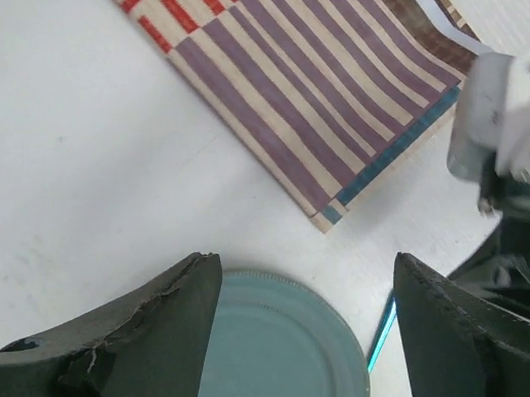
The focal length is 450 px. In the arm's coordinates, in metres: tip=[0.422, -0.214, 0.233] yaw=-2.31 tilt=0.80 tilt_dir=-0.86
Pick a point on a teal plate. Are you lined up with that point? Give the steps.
Teal plate: at (284, 374)
Going straight down, the gripper lands at: (273, 215)
Gap right in the picture ~ 0.011 m
Gap up in the picture ~ -0.136 m
Picture right, in the arm's axes = (cos(yaw), sin(yaw)) = (cos(-2.31), sin(-2.31)) = (-0.674, -0.739)
Picture up, in the arm's axes = (-sin(yaw), cos(yaw)) = (0.739, -0.674)
Move = gap right * picture right + gap up * picture up = 0.011 * (-0.674, -0.739) + (-0.136) * (0.739, -0.674) = (-0.108, 0.084) m
Goal = tip + move = (0.422, -0.214) + (-0.108, 0.084) = (0.314, -0.130) m
Distance to move = sqrt((-0.108)**2 + 0.084**2) = 0.137 m
Lined up (within 0.02 m)? 0.137 >= 0.02, so no
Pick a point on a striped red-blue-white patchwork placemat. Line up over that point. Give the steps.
Striped red-blue-white patchwork placemat: at (296, 34)
Going straight down, the gripper lands at: (273, 215)
Gap right in the picture ~ 0.019 m
Gap up in the picture ~ 0.146 m
Picture right, in the arm's axes = (cos(yaw), sin(yaw)) = (cos(-2.31), sin(-2.31)) = (-0.674, -0.739)
Picture up, in the arm's axes = (-sin(yaw), cos(yaw)) = (0.739, -0.674)
Move = gap right * picture right + gap up * picture up = 0.019 * (-0.674, -0.739) + 0.146 * (0.739, -0.674) = (0.095, -0.112) m
Goal = tip + move = (0.422, -0.214) + (0.095, -0.112) = (0.517, -0.326) m
Distance to move = sqrt(0.095**2 + (-0.112)**2) = 0.147 m
Lined up before the move (within 0.02 m)? 0.147 >= 0.02, so no
